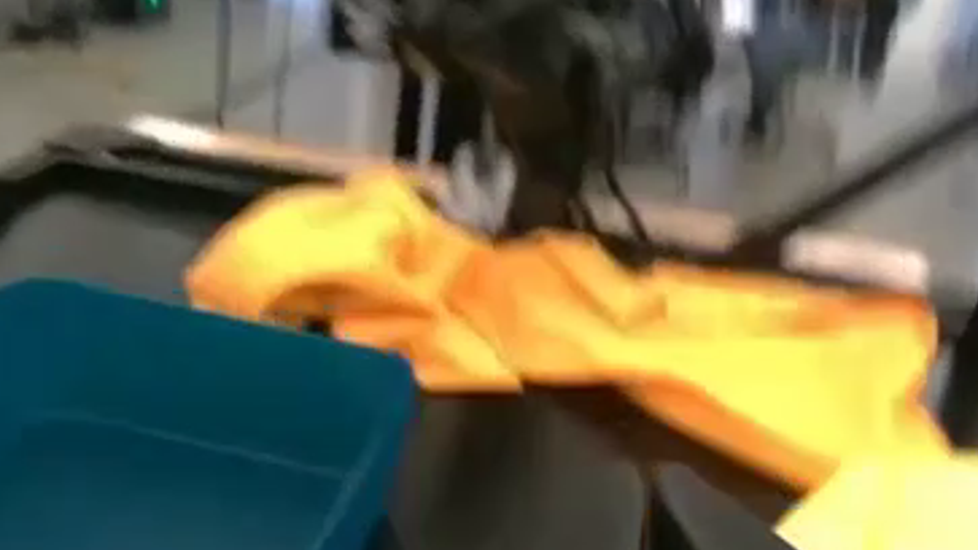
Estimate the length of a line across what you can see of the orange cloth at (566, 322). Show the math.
Real size ≈ 42.4 cm
Opposite edges: (216, 238), (923, 409)
Apparent size = √((923 - 216)² + (409 - 238)²) = 727 px
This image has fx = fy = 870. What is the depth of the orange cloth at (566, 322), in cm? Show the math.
Depth = focal length × real size / apparent size = 870 × 42.4 / 727 = 50.7 cm
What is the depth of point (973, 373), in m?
0.628
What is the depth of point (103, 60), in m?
4.152
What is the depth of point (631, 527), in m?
0.085
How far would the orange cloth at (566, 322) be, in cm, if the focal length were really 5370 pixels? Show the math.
Depth = focal length × real size / apparent size = 5370 × 42.4 / 727 = 313.2 cm
